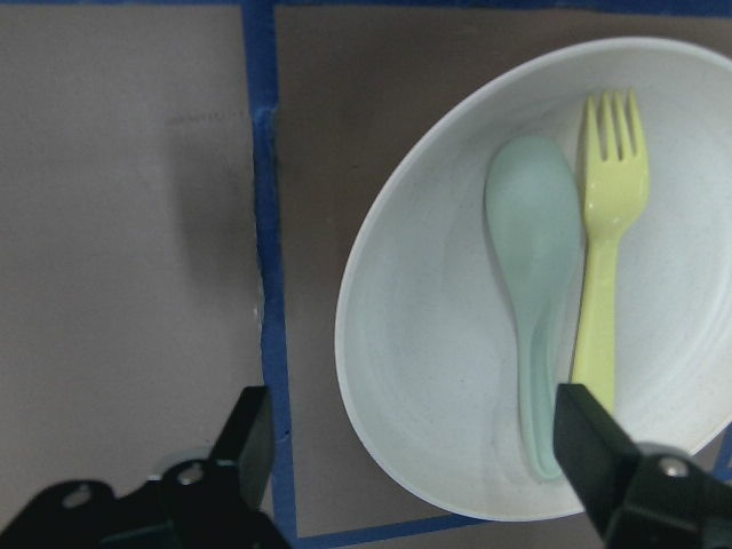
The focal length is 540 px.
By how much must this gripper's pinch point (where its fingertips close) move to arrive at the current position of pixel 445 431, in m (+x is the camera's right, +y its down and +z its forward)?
(0.019, 0.031, 0.074)

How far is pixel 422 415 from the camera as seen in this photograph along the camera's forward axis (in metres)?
0.227

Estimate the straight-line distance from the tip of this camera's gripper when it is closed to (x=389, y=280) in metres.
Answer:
0.054

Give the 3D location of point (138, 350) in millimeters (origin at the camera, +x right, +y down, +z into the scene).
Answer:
(-89, 29, 202)

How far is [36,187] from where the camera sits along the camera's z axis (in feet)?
0.570

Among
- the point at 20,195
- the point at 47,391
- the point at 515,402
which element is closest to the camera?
the point at 20,195

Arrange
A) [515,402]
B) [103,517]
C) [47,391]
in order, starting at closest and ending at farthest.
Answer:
[103,517] → [47,391] → [515,402]

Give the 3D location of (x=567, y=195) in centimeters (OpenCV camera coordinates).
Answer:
(7.1, -2.9, 19.8)

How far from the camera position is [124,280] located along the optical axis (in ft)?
0.627

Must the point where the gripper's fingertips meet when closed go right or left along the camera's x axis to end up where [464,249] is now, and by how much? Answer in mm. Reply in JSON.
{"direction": "right", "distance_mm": 24}

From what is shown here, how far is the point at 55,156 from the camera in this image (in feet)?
0.564

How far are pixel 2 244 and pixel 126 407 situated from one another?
0.246 ft

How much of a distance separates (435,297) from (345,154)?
6.7cm

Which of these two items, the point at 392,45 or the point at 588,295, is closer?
the point at 392,45

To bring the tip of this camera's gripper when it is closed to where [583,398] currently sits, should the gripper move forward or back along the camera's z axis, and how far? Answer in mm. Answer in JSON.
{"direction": "back", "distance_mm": 26}

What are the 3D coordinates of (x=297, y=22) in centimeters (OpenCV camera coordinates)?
(-2.5, -8.1, 17.2)

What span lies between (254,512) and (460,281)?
5.71 inches

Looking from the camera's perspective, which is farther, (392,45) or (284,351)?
(284,351)

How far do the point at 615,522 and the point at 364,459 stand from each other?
172 millimetres

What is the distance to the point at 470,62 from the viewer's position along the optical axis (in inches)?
7.37

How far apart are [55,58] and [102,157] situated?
0.102 feet

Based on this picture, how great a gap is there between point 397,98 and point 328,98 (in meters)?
0.024

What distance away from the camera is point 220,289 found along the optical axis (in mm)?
199

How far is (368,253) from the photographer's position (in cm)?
18.0

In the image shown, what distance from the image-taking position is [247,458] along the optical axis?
11.6 centimetres

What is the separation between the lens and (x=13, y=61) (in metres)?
0.160

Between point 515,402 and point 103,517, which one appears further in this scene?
point 515,402
